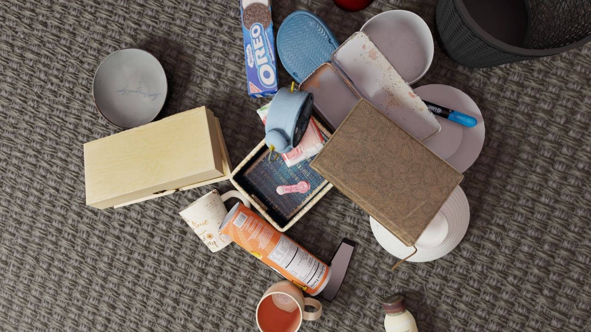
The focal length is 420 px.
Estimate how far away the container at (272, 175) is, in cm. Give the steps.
Opposite edges: (254, 147), (313, 206)
Real span parallel to the image plane ≈ 15.2 cm
Apparent span = √((313 − 254)² + (206 − 147)²) = 83 px
Distance = focal length × real span ÷ apparent span = 420 × 15.2 ÷ 83 = 76.9 cm
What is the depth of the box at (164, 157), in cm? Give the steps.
Opposite edges: (84, 177), (224, 140)
Real span parallel to the image plane ≈ 27.4 cm
Apparent span = √((224 − 84)² + (177 − 140)²) = 145 px
Distance = focal length × real span ÷ apparent span = 420 × 27.4 ÷ 145 = 79.4 cm
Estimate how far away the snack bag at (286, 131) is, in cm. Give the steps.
Opposite edges: (281, 88), (299, 162)
Real span parallel to the image plane ≈ 12.9 cm
Apparent span = √((299 − 281)² + (162 − 88)²) = 76 px
Distance = focal length × real span ÷ apparent span = 420 × 12.9 ÷ 76 = 71.3 cm
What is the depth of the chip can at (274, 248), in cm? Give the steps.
Opposite edges: (226, 214), (326, 284)
Real span parallel to the image plane ≈ 22.0 cm
Apparent span = √((326 − 226)² + (284 − 214)²) = 122 px
Distance = focal length × real span ÷ apparent span = 420 × 22.0 ÷ 122 = 75.7 cm
